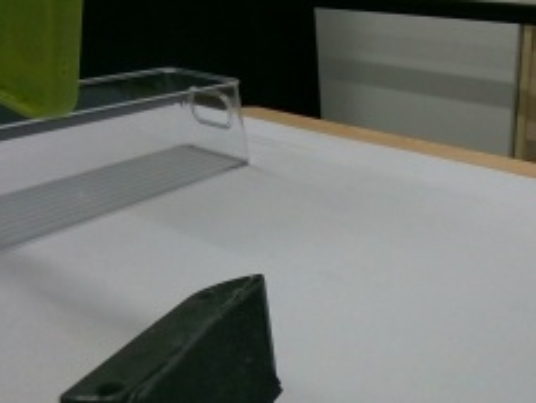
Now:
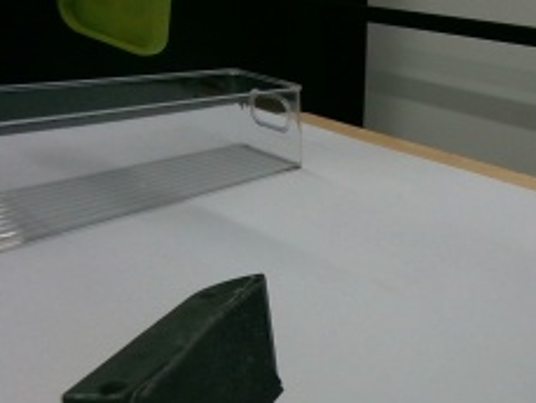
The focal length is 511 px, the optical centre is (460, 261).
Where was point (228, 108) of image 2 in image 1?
[167, 109]
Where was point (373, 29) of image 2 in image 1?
[321, 14]
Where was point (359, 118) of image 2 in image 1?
[316, 108]
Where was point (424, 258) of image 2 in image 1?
[378, 244]
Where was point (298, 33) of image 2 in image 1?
[246, 25]
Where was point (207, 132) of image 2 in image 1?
[146, 134]
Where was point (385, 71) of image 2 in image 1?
[341, 57]
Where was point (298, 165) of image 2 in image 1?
[245, 161]
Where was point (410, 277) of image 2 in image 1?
[364, 264]
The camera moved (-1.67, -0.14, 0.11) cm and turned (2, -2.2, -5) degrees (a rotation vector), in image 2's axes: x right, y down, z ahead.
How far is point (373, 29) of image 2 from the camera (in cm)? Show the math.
In image 1: (321, 14)
Lens distortion: small
Without the rotation = (321, 14) rotated by (-2, 2.2, 5) degrees = (365, 28)
Parallax in x = 365 - 373 = -8 px, too small to triangulate
Depth ~ 171.9 cm
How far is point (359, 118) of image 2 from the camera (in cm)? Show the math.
In image 1: (316, 108)
Lens distortion: small
Without the rotation = (316, 108) rotated by (-2, 2.2, 5) degrees = (351, 118)
Parallax in x = 351 - 359 = -8 px, too small to triangulate
Depth ~ 163.1 cm
